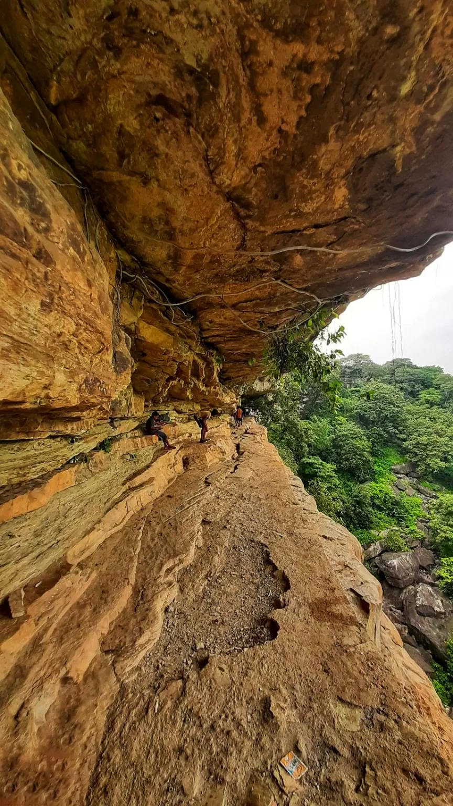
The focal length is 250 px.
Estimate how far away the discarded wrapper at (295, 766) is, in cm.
155.9
